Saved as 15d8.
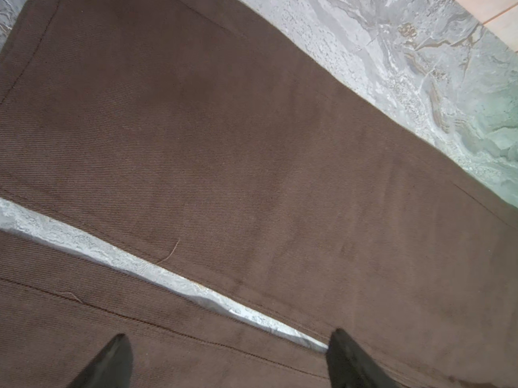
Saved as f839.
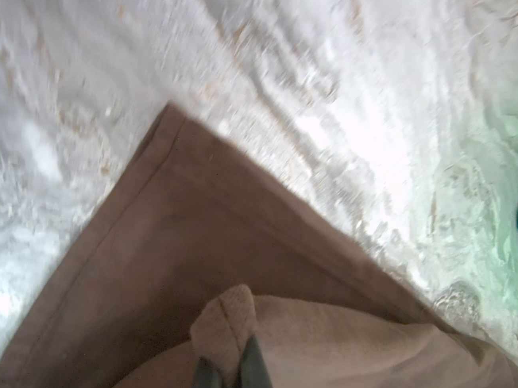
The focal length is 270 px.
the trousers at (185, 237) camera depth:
7.3 inches
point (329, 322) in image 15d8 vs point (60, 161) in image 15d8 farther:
point (329, 322) in image 15d8
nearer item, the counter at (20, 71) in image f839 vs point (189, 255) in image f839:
the counter at (20, 71) in image f839
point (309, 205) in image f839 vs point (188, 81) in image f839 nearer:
point (188, 81) in image f839
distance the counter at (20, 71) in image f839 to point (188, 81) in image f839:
3.7 inches
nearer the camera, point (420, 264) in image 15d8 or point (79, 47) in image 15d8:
point (79, 47) in image 15d8
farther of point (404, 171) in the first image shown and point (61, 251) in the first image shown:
point (404, 171) in the first image shown
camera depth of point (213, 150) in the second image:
7.4 inches
